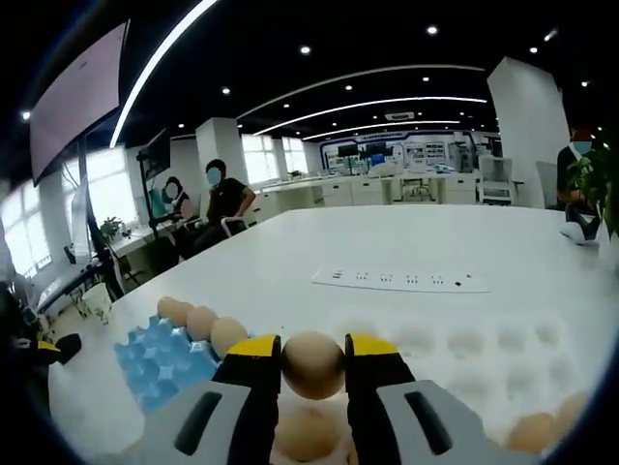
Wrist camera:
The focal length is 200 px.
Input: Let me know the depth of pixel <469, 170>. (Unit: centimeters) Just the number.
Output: 219.6
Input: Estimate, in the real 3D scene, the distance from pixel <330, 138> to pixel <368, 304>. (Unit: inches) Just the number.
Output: 258.4
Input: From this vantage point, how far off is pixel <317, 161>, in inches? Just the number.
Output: 242.8
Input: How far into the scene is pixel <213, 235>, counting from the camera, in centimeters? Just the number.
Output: 159.5
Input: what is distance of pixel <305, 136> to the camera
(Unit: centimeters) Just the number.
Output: 591.5
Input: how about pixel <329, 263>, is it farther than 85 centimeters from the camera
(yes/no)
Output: no
